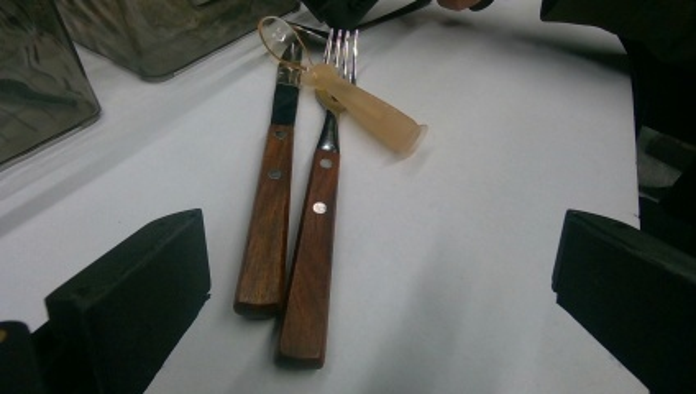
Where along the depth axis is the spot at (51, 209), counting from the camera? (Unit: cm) 14.3 centimeters from the camera.
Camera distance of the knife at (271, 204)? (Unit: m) 0.146 meters.
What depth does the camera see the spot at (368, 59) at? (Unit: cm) 25.5 centimeters or so.
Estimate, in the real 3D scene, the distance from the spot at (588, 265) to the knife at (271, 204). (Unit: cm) Roughly 10.9 centimeters.
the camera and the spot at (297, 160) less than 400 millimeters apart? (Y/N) Y
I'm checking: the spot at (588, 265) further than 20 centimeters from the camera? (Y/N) N
